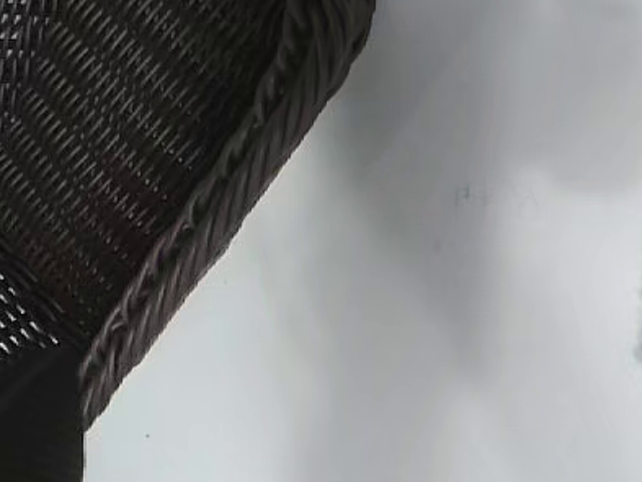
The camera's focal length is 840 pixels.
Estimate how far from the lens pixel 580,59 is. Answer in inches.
Pixel 580,59 sits about 12.6 in away.
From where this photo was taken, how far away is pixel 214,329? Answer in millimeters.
428 mm or so.
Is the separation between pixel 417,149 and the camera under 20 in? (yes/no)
Yes.
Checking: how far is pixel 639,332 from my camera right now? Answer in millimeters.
Depth: 324 mm.
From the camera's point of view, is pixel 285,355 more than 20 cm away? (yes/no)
Yes.
